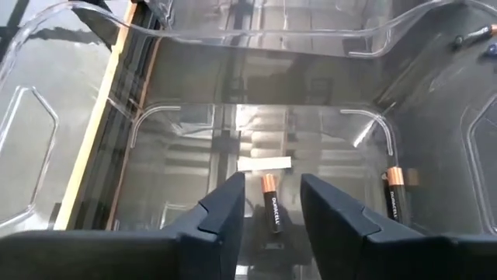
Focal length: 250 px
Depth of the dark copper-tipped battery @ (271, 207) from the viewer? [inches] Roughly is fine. It's about 8 inches away.
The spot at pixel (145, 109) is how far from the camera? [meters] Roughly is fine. 0.24 meters.
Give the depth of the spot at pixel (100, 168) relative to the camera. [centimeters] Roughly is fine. That's 21 centimeters.
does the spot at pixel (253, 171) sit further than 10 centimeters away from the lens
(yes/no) Yes
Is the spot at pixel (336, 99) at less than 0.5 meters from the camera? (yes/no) Yes
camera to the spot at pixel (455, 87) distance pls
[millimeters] 238 millimeters.
